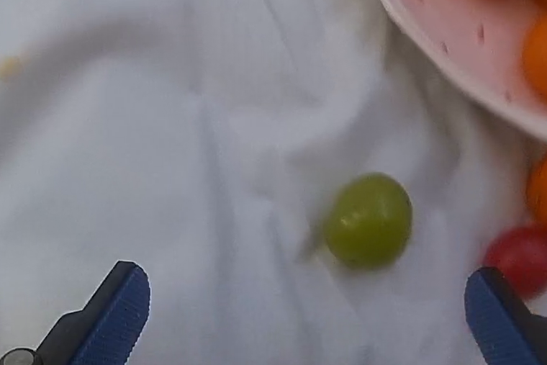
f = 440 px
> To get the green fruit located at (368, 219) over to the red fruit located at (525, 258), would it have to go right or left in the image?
right
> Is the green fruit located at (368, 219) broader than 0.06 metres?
no
